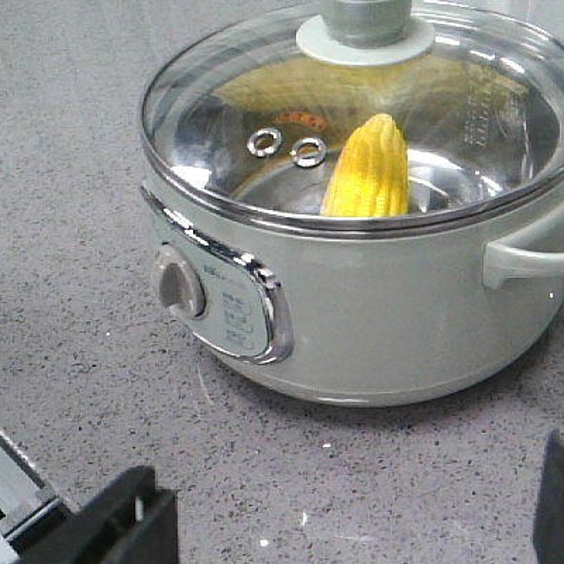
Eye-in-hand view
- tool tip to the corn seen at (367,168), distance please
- 0.316 m.
